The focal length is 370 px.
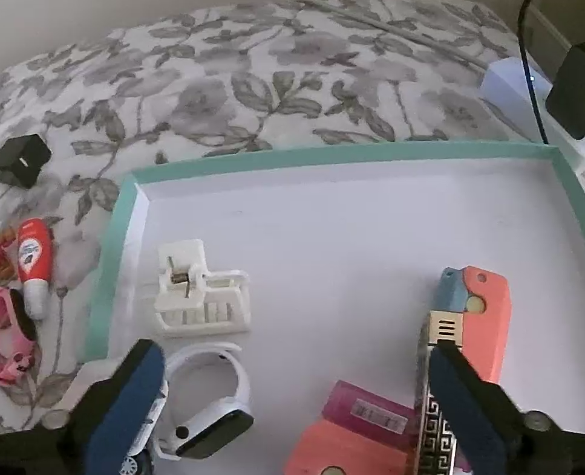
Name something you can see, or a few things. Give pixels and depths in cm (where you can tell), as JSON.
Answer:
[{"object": "patterned lighter", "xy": [434, 413]}, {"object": "white watch", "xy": [213, 410], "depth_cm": 14.1}, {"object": "white clip", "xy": [201, 295], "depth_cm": 15.8}]

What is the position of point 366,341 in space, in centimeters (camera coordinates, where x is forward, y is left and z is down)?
(18.4, -3.8, 5.3)

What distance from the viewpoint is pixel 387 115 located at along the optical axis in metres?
0.270

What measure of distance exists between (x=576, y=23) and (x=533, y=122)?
27.5 cm

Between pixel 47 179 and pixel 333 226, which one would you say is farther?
pixel 47 179

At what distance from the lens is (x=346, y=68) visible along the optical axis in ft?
0.992

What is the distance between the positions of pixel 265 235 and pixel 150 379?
13.4 cm

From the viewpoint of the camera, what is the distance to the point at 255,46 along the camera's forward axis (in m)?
0.333

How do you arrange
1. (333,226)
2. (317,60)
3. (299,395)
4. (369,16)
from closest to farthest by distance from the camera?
1. (299,395)
2. (333,226)
3. (317,60)
4. (369,16)

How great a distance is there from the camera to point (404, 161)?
8.81 inches

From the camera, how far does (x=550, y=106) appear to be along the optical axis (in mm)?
223

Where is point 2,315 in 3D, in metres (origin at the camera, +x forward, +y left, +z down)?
(0.206, 0.210, 0.056)

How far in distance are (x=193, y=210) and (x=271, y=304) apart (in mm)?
83

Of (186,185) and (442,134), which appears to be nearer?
(186,185)

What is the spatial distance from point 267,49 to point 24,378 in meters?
0.346

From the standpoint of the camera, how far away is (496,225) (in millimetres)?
212

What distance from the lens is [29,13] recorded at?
1.233 ft

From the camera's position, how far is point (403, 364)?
17.6 centimetres
